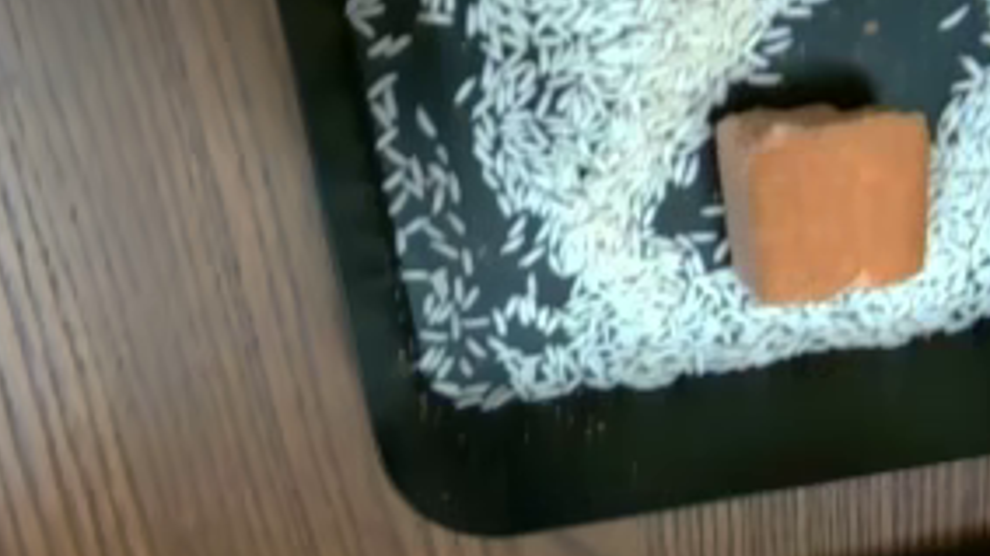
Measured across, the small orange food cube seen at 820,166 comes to 3.9 cm.
